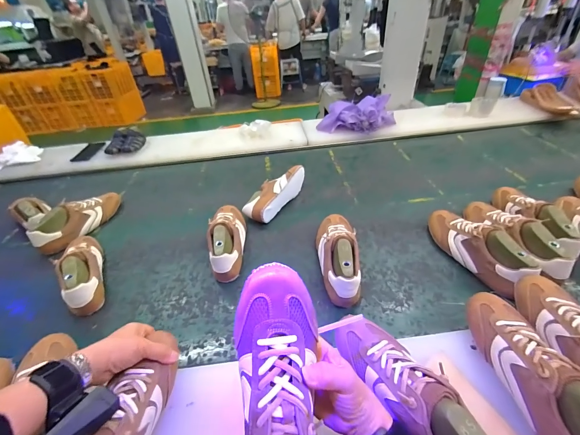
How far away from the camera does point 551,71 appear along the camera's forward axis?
1555 mm

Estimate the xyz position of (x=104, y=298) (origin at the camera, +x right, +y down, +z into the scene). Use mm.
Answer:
(-421, 184, 624)

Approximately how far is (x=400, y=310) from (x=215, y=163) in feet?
2.920

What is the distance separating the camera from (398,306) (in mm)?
564

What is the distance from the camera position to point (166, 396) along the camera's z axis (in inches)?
15.56

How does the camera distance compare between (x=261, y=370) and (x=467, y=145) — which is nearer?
(x=261, y=370)

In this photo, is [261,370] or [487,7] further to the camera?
[487,7]

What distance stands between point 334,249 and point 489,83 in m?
1.623

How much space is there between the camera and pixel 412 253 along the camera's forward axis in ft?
2.264

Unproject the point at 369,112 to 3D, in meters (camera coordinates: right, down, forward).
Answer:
(0.330, -0.435, 1.138)

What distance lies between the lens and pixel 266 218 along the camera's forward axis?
0.787 metres

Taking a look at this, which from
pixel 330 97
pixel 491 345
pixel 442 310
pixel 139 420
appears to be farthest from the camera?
pixel 330 97

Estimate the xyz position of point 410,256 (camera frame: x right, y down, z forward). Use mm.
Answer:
(298, 96, 683)

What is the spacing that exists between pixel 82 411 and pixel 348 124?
1.157 meters

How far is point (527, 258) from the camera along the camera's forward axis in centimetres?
54.0

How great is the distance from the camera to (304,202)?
89.3 centimetres

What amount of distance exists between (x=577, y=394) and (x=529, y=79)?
6.383 feet

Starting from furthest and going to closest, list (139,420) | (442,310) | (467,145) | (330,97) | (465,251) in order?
(330,97), (467,145), (465,251), (442,310), (139,420)

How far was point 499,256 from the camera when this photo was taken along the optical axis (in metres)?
0.578

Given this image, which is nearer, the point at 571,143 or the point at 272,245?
the point at 272,245

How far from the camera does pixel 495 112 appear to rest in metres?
1.236

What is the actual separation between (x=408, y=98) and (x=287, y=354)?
1465 mm

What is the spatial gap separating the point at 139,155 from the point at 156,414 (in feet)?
3.458
